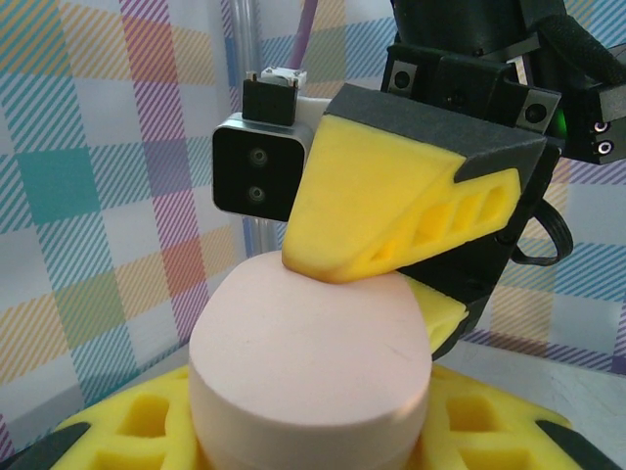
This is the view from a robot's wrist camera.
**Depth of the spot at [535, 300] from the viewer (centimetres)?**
62.5

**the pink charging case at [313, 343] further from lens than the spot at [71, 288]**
no

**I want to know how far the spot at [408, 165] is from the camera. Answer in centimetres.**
7.6

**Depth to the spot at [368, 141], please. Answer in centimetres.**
8.0

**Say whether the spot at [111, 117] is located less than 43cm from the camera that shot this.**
no

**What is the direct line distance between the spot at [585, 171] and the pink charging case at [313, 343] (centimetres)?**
64.0

